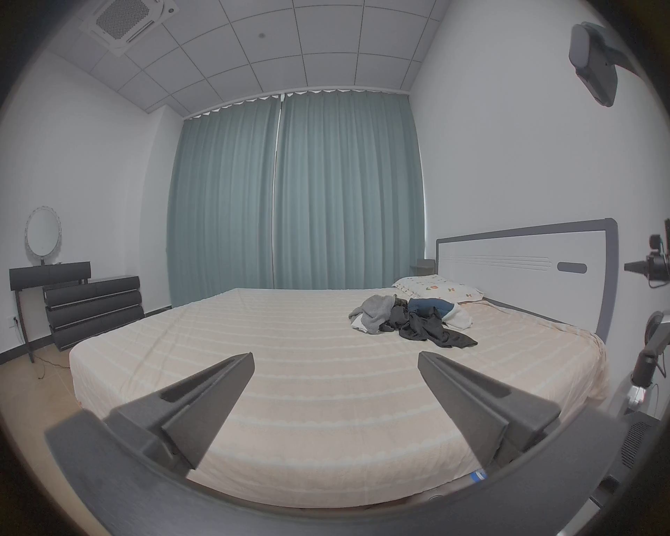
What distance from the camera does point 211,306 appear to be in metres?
1.008

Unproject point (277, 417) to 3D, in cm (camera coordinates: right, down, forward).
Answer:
(-11.0, 29.5, 28.3)

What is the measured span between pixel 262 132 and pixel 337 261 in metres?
1.846

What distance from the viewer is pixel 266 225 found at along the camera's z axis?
6.238 ft

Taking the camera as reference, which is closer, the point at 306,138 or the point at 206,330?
the point at 206,330

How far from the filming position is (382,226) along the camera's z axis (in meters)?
1.905

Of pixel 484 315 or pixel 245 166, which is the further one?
pixel 245 166

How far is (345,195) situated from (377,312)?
1.516m

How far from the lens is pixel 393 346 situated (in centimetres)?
57.3

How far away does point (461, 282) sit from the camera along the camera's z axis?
4.032 ft

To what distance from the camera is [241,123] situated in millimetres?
1813

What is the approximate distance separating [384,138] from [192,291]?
3.054 m

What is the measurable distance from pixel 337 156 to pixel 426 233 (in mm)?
1317

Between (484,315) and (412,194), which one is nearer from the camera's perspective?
(484,315)

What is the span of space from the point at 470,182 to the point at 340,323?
1.348 meters

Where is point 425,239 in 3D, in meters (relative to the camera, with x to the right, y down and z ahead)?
(1.040, -0.318, 1.902)

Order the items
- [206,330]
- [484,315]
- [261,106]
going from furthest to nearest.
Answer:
[261,106] → [484,315] → [206,330]

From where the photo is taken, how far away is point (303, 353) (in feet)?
1.775

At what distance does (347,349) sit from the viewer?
0.567m

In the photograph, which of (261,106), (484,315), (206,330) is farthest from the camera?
(261,106)

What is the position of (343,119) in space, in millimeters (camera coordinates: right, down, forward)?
(120, -1790, 1807)

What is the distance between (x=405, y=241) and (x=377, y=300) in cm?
136.9

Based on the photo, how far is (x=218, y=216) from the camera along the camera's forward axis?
74.83 inches
